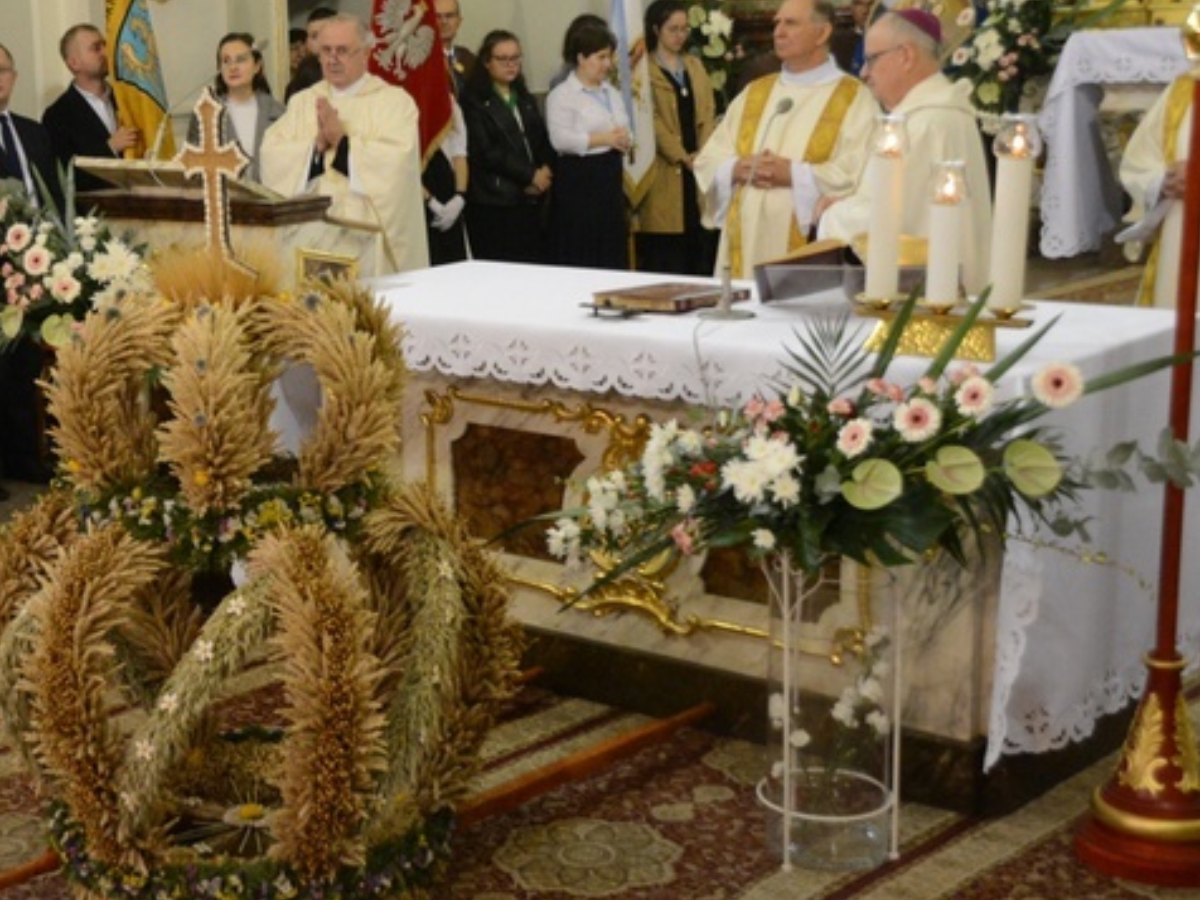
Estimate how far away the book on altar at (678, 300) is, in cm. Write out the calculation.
Endpoints: (589, 306), (747, 290)
Actual size ≈ 38.3 cm
Apparent size = √((747 − 589)² + (306 − 290)²) = 159 px
Focal length ≈ 1950 px
Depth = focal length × actual size / apparent size = 1950 × 38.3 / 159 = 469.7 cm
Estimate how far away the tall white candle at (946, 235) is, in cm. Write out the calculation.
Endpoints: (947, 161), (942, 310)
Actual size ≈ 30.3 cm
Apparent size = √((947 − 942)² + (310 − 161)²) = 149 px
Depth = focal length × actual size / apparent size = 1950 × 30.3 / 149 = 396.5 cm
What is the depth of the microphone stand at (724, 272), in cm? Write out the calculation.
Endpoints: (736, 158), (744, 320)
Actual size ≈ 38.2 cm
Apparent size = √((744 − 736)² + (320 − 158)²) = 162 px
Depth = focal length × actual size / apparent size = 1950 × 38.2 / 162 = 459.8 cm
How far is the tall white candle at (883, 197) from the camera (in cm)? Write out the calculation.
Endpoints: (889, 115), (881, 305)
Actual size ≈ 39.5 cm
Apparent size = √((889 − 881)² + (305 − 115)²) = 190 px
Depth = focal length × actual size / apparent size = 1950 × 39.5 / 190 = 405.4 cm
